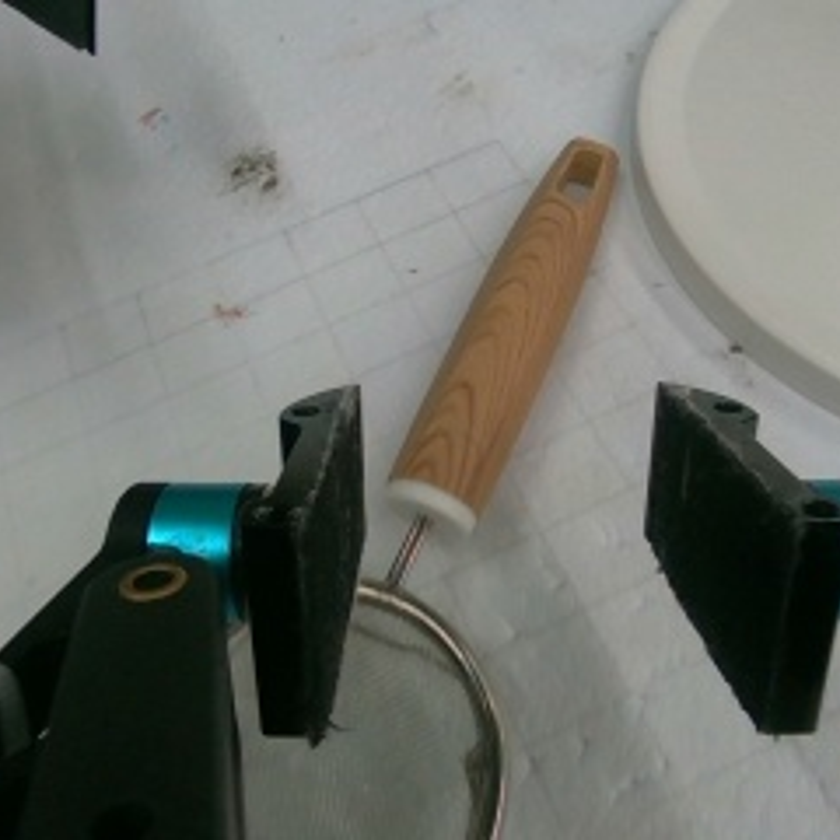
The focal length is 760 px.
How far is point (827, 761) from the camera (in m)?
0.14
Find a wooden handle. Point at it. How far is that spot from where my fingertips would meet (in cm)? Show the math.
Where the fingertips would meet: pixel (491, 462), depth ≈ 11.2 cm
Wooden handle: pixel (484, 390), depth ≈ 16.9 cm
Ahead = object depth - fingertip depth = 16.9 - 11.2 = 5.7 cm
Right of the fingertips ≈ 0.3 cm
Down from the fingertips ≈ -1.3 cm
Straight-line distance = sqrt(ahead^2 + right^2 + down^2) = sqrt(5.7^2 + 0.3^2 + (-1.3)^2) = 5.9 cm
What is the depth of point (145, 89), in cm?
27.2
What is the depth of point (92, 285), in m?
0.23
